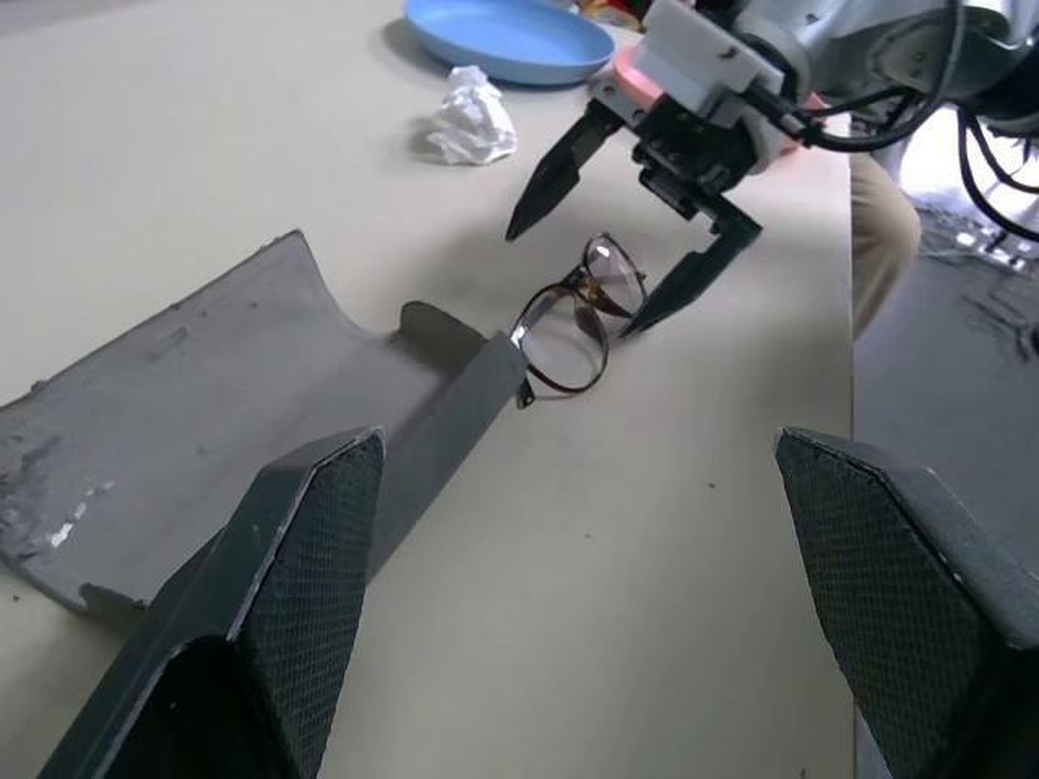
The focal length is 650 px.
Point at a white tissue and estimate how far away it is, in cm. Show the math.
Position in the image: (474, 133)
Edge pixels: (437, 129), (500, 104)
Apparent size = √((500 - 437)² + (129 - 104)²) = 68 px
Real size ≈ 4.5 cm
Distance = focal length · real size / apparent size = 650 · 4.5 / 68 = 43.0 cm
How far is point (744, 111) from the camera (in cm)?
26.6
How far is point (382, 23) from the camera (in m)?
0.59
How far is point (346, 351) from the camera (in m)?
0.27
